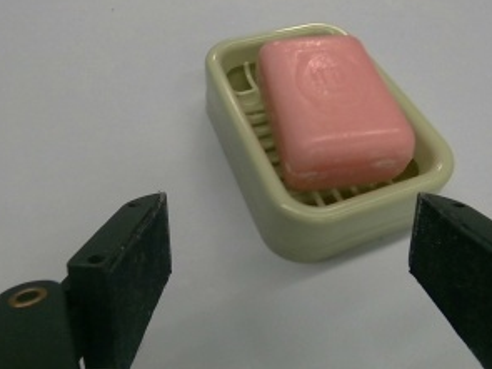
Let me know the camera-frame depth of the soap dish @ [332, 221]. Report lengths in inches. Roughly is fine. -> 5in
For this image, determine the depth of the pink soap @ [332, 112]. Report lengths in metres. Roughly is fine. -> 0.15m
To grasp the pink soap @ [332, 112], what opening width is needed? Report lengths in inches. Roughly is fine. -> 2in
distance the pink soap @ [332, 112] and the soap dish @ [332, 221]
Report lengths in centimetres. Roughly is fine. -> 4cm
